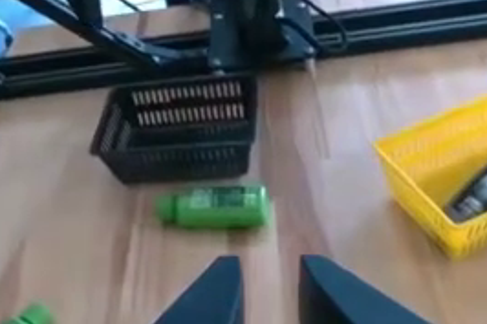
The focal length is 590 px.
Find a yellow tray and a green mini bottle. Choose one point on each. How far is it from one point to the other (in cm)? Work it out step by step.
Yellow tray: at (436, 154), depth: about 51.7 cm
Green mini bottle: at (224, 207), depth: about 51.3 cm
Offset across the image: about 19.2 cm
Depth offset = 51.7 - 51.3 = 0.4 cm
Straight-line distance = sqrt(offset across the image^2 + depth offset^2) = sqrt(19.2^2 + 0.4^2) = 19.2 cm
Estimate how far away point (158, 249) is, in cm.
51.9
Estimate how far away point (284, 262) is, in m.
0.49
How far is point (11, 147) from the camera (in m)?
0.67
